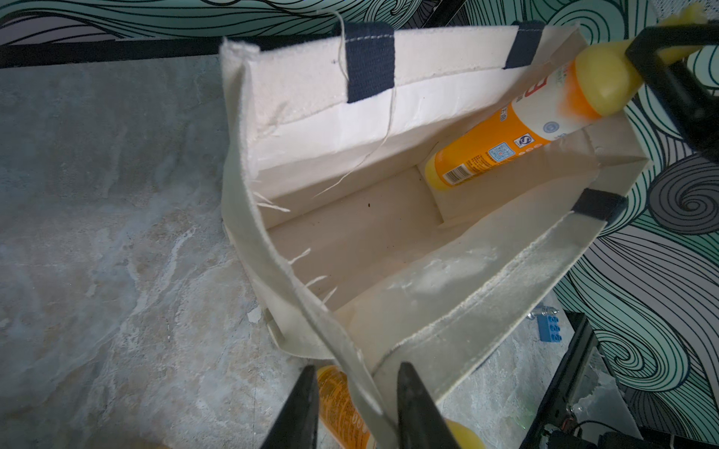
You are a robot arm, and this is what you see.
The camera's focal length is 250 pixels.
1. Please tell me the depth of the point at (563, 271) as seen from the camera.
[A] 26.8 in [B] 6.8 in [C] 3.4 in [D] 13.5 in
B
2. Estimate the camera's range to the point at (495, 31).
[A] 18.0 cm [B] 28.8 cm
A
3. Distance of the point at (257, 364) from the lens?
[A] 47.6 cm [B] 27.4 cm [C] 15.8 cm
B
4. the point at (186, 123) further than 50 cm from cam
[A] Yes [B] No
B
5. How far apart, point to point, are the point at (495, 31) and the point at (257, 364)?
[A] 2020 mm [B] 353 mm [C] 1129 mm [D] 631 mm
B
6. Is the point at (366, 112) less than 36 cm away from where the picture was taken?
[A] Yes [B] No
A
